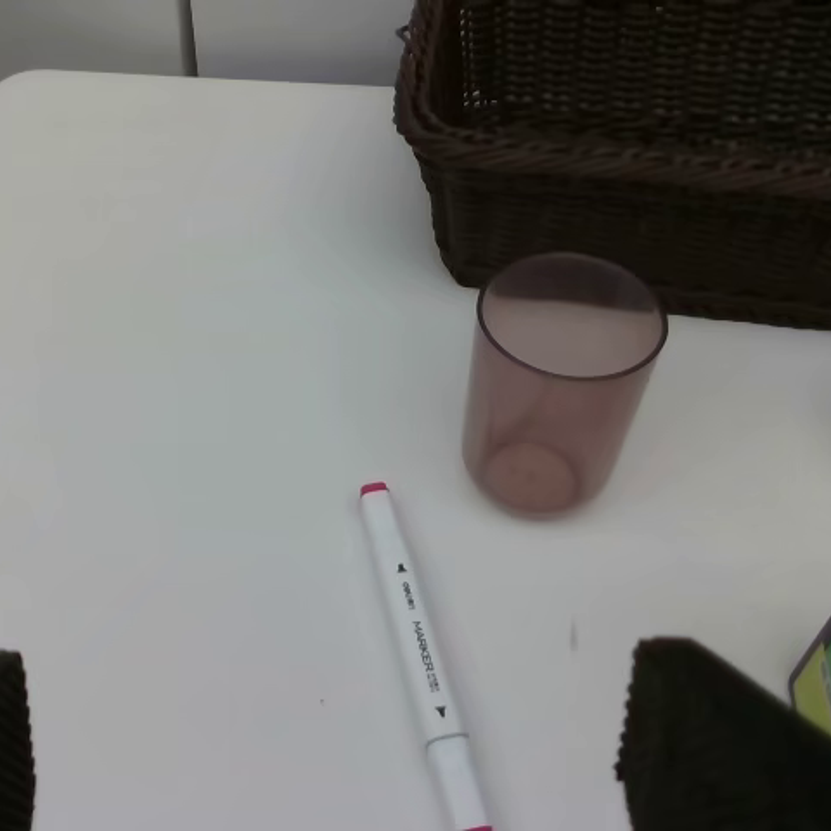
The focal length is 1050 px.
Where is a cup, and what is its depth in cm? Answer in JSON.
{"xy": [561, 381], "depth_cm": 34.0}
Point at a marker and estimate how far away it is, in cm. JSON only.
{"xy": [419, 651], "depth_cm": 35.8}
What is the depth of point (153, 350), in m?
0.470
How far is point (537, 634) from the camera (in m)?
0.374
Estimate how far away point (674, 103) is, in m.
0.568
